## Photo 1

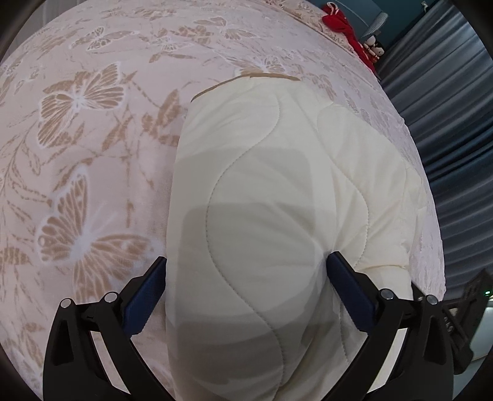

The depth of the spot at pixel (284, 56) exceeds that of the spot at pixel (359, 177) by 6.7 in.
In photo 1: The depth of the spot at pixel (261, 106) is 5.9 in.
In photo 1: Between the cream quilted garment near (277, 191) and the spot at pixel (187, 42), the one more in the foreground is the cream quilted garment near (277, 191).
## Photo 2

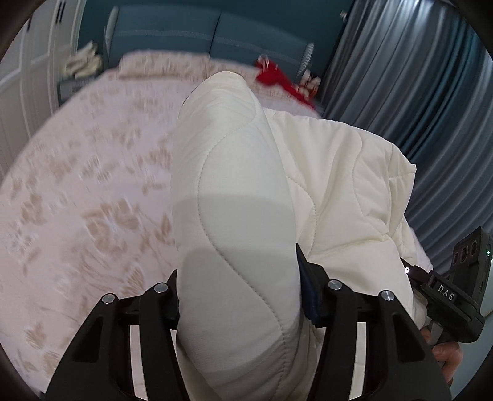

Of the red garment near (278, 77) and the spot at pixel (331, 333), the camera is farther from the red garment near (278, 77).
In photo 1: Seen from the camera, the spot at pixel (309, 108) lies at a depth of 6.6 in.
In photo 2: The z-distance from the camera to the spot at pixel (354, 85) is 55.4 in.
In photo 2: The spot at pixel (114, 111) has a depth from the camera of 22.9 in.
